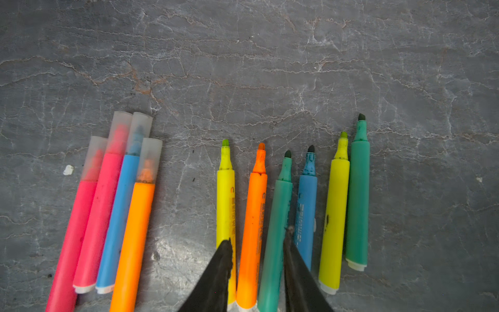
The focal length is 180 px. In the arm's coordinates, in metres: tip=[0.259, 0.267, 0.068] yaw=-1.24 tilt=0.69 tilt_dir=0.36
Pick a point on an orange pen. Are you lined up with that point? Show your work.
Orange pen: at (253, 216)
Where the gripper would land if it went straight down: (255, 232)
Error right in the picture ≈ -0.001 m
Error up in the picture ≈ 0.012 m
Picture right, in the arm's axes = (cos(yaw), sin(yaw)) = (cos(-1.24), sin(-1.24)) = (0.325, -0.946)
Picture up, in the arm's axes = (-sin(yaw), cos(yaw)) = (0.946, 0.325)
Move = error right × picture right + error up × picture up = -0.001 × (0.325, -0.946) + 0.012 × (0.946, 0.325) = (0.011, 0.005) m
Goal = tip + move = (0.259, 0.267) + (0.011, 0.005) = (0.270, 0.272) m
Distance to move = √(0.011² + 0.005²) = 0.012 m
Lined up (within 0.02 m)? 0.012 < 0.02, so yes
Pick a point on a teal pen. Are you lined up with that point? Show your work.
Teal pen: at (278, 216)
Where the gripper would land if it went straight down: (255, 232)
Error right in the picture ≈ 0.019 m
Error up in the picture ≈ 0.012 m
Picture right, in the arm's axes = (cos(yaw), sin(yaw)) = (cos(-1.24), sin(-1.24)) = (0.325, -0.946)
Picture up, in the arm's axes = (-sin(yaw), cos(yaw)) = (0.946, 0.325)
Move = error right × picture right + error up × picture up = 0.019 × (0.325, -0.946) + 0.012 × (0.946, 0.325) = (0.018, -0.014) m
Goal = tip + move = (0.259, 0.267) + (0.018, -0.014) = (0.277, 0.253) m
Distance to move = √(0.018² + (-0.014)²) = 0.023 m
Lined up (within 0.02 m)? 0.023 ≥ 0.02, so no
